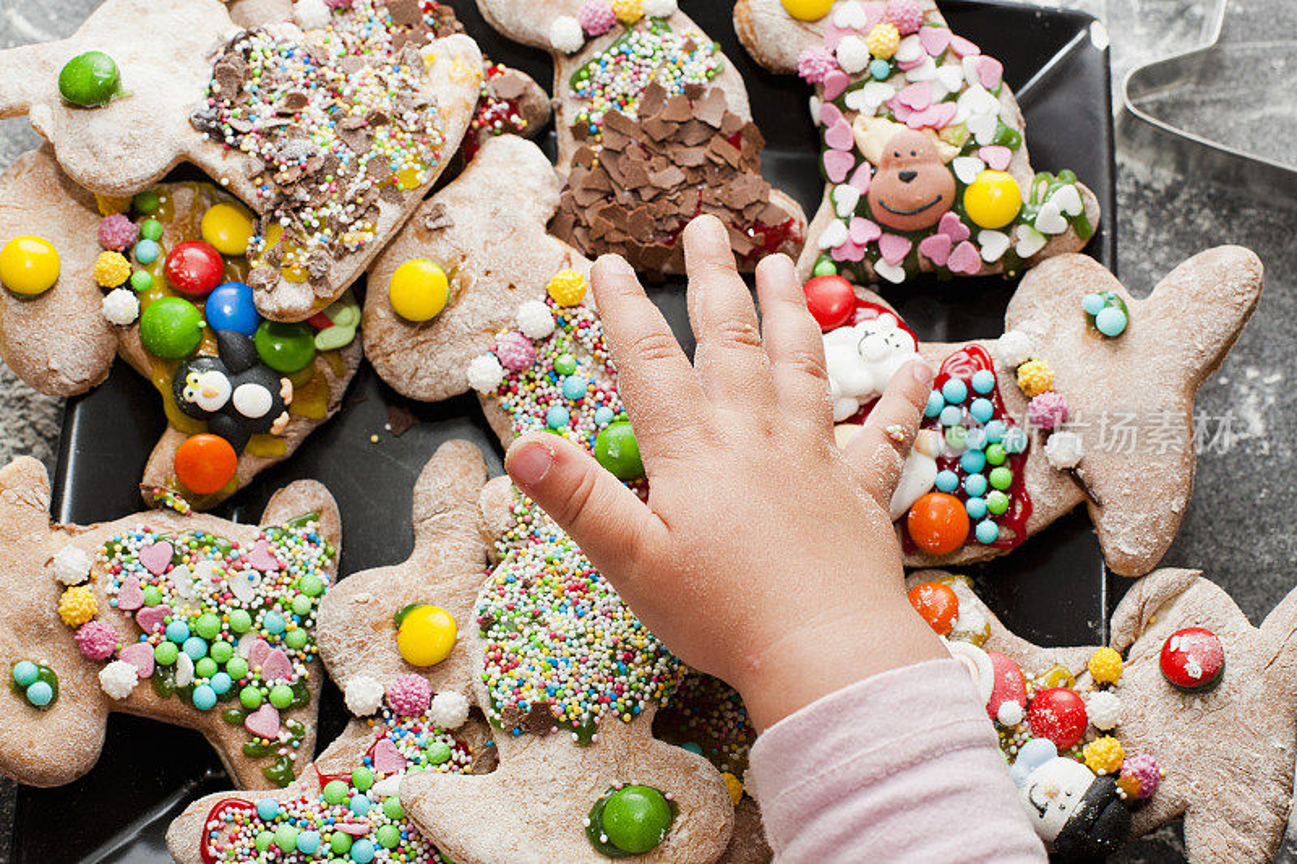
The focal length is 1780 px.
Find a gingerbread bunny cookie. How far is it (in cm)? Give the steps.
Location: (1049, 406)
Opposite edges: (842, 438), (1241, 331)
Apparent size = √((1241 − 842)² + (438 − 331)²) = 413 px
Physical size ≈ 9.4 cm
Depth = focal length × physical size / apparent size = 1780 × 9.4 / 413 = 40.5 cm
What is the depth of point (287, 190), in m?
0.40
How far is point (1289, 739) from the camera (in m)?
0.38
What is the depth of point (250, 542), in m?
0.41
